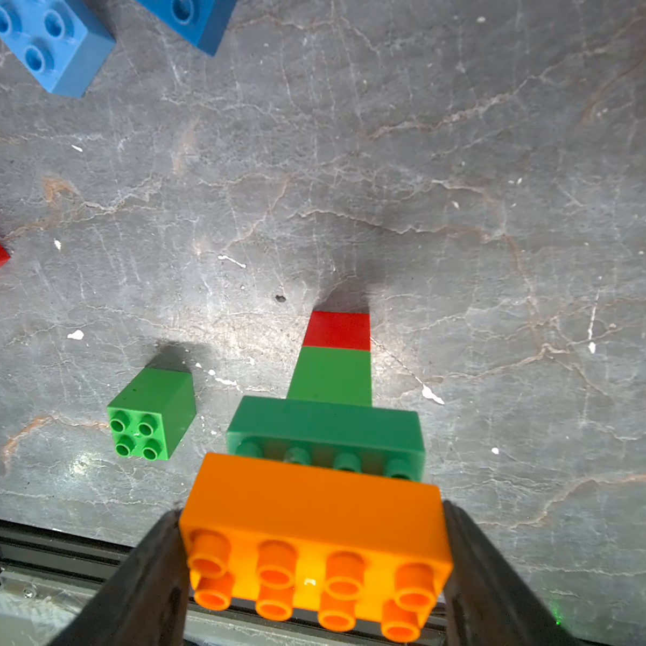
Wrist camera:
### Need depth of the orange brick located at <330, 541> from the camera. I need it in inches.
3.2 inches

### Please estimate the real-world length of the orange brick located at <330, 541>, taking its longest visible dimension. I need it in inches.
2.5 inches

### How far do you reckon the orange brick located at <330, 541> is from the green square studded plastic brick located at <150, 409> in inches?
5.8 inches

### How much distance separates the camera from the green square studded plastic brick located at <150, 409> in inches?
7.7 inches

